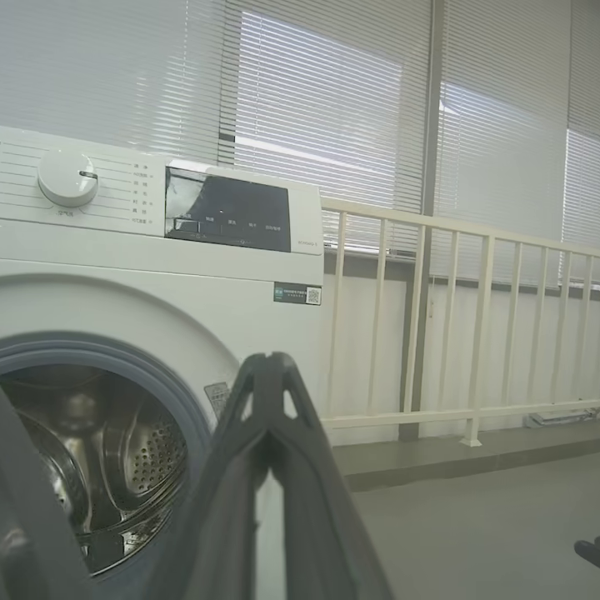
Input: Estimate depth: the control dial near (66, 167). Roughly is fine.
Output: 40 centimetres
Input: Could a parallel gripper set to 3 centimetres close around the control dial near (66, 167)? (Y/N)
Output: N
